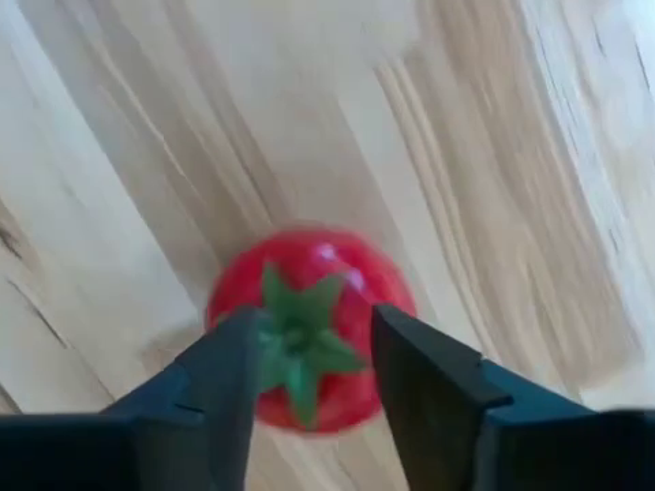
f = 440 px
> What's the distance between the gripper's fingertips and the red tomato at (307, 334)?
~1.0cm.
